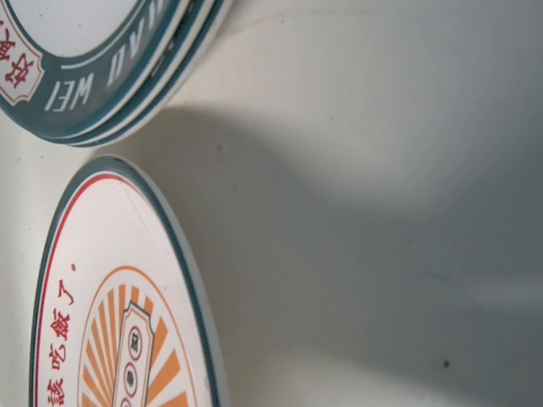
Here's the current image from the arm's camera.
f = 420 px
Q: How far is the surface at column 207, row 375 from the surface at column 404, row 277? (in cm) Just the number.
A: 4.9
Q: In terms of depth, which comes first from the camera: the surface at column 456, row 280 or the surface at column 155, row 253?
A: surface at column 456, row 280
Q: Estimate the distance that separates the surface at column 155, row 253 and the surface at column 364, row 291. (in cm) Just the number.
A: 6.0
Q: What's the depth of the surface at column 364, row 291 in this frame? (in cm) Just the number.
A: 10.5
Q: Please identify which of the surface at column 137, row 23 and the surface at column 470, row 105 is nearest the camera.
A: surface at column 470, row 105
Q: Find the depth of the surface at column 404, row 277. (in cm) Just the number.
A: 9.9
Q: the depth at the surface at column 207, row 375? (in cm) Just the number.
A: 8.6
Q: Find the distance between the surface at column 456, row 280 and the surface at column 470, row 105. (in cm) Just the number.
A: 3.4
